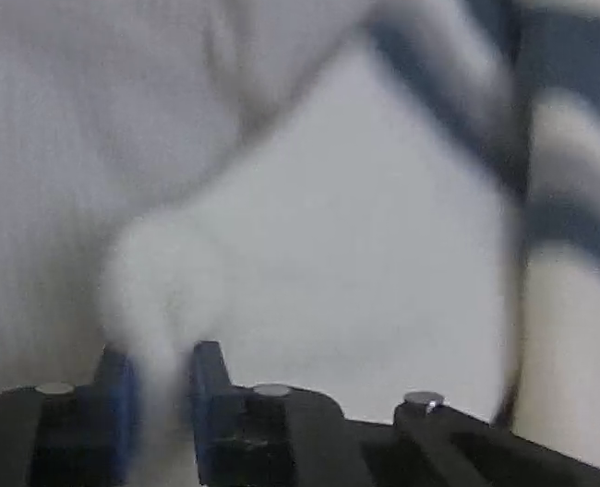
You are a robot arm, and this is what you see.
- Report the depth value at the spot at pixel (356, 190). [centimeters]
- 29 centimeters.
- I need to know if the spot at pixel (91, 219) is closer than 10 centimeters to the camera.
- No.
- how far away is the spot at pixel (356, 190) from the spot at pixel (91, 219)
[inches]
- 4 inches.
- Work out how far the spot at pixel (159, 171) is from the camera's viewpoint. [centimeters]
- 26 centimeters.
